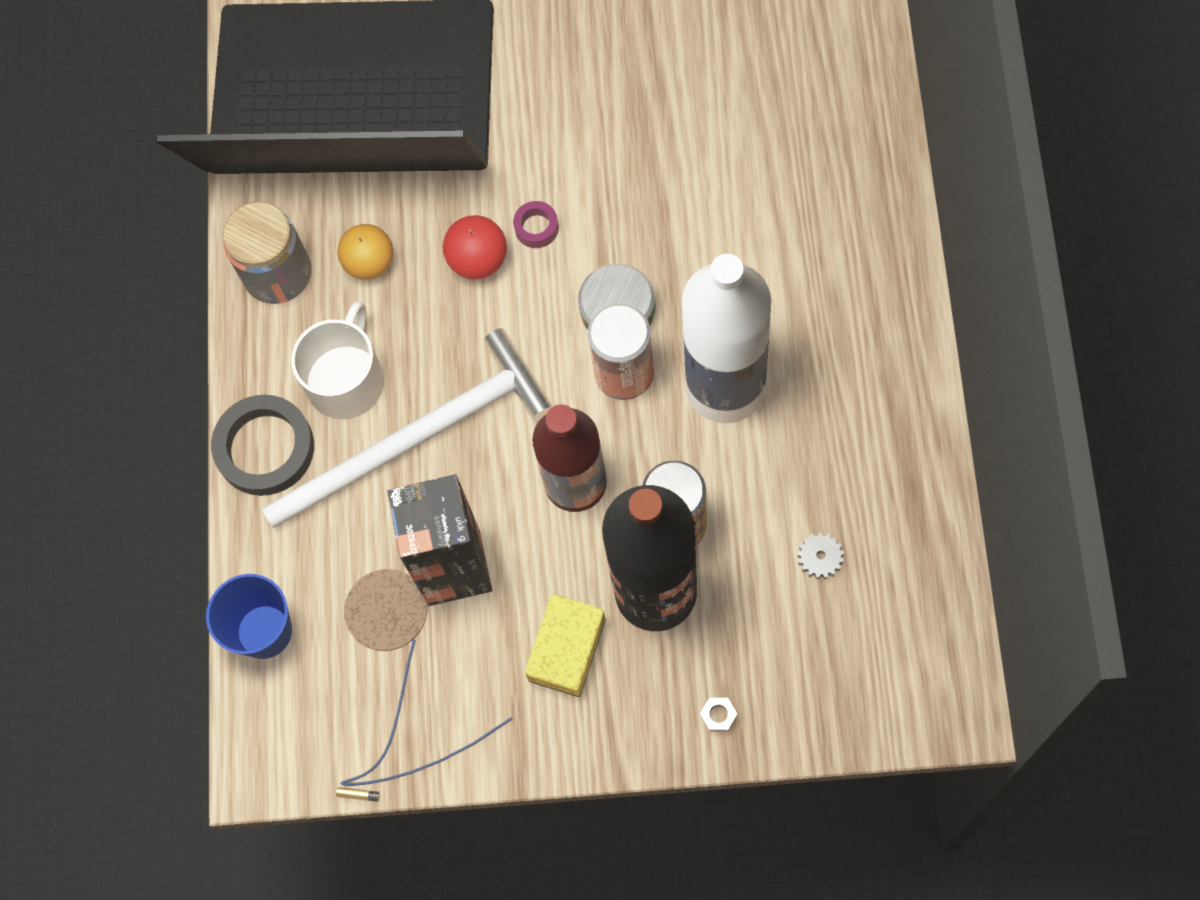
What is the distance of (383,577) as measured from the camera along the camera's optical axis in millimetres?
2026

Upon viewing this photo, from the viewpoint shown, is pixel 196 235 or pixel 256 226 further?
pixel 196 235

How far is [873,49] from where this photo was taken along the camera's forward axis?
220.3 cm

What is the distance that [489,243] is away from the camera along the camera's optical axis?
6.838 feet

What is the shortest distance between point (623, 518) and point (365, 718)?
1.367ft

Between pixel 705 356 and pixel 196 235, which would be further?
pixel 196 235

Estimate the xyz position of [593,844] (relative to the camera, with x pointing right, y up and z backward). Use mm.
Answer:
(-9, -542, -2591)

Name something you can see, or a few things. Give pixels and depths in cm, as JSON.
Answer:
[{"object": "can", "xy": [621, 351], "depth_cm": 196.7}, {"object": "hammer", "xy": [422, 429], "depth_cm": 205.6}]

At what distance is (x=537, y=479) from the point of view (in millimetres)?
2056

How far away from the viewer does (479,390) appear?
2066 mm

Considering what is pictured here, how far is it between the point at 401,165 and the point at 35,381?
980 millimetres

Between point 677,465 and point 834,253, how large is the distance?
14.19 inches

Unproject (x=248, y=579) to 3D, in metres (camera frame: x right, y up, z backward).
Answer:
(-0.366, -0.135, -1.961)

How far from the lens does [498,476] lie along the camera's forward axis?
2.06 metres

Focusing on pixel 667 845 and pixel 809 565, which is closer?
pixel 809 565

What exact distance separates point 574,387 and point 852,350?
31.0 centimetres

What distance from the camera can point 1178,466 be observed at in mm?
2716

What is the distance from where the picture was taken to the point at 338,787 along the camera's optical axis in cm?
195.0
